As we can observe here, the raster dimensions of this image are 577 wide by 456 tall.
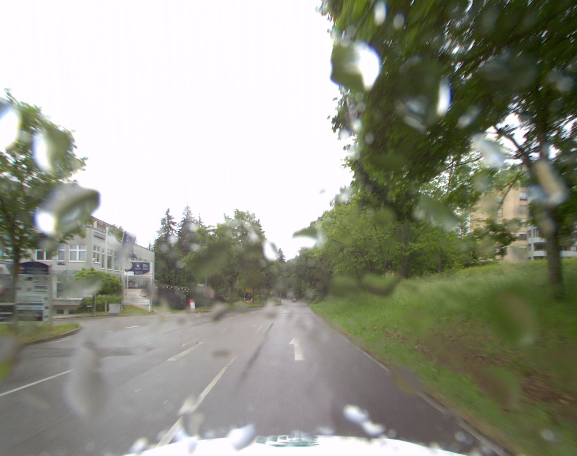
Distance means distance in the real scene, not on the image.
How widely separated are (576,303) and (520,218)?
283 inches

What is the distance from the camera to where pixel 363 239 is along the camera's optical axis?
111 ft

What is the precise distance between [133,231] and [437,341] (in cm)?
3743

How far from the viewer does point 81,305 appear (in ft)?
123

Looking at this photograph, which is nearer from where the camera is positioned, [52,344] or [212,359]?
[212,359]

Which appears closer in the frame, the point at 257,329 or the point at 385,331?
the point at 385,331

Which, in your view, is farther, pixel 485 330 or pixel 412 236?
pixel 412 236

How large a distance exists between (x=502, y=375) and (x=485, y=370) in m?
0.58

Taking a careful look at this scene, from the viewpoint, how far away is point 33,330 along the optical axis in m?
13.8

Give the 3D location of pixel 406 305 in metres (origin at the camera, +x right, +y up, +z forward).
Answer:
(5.63, -3.72, 17.89)

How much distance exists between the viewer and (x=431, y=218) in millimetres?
30573

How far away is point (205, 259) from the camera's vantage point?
1632 inches

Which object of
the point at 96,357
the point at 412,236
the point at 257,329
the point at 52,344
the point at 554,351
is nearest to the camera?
the point at 554,351

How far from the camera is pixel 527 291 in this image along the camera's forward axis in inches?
524

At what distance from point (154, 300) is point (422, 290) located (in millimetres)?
33733

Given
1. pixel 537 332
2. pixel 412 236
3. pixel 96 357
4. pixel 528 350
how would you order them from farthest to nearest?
pixel 412 236 > pixel 96 357 > pixel 537 332 > pixel 528 350

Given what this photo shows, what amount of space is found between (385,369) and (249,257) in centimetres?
4271

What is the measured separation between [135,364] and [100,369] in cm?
76

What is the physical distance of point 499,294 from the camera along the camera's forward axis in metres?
12.9

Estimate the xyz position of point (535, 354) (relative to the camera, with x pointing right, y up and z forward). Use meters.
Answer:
(4.88, -2.48, 7.29)

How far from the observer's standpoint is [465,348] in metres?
9.67

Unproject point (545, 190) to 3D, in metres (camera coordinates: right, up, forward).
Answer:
(7.66, 1.02, 11.83)

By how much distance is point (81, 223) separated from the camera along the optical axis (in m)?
13.9
